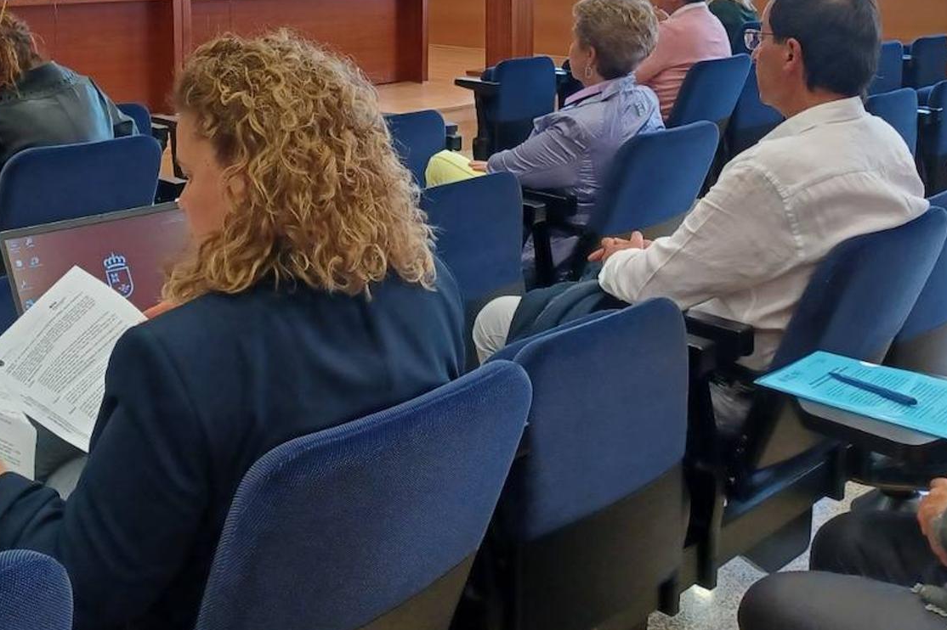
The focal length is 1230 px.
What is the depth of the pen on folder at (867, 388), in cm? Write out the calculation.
Endpoints: (829, 371), (916, 404)
Actual size ≈ 13.7 cm
Apparent size = √((916 − 829)² + (404 − 371)²) = 93 px
Distance from the camera = focal length × actual size / apparent size = 1230 × 13.7 / 93 = 181.2 cm
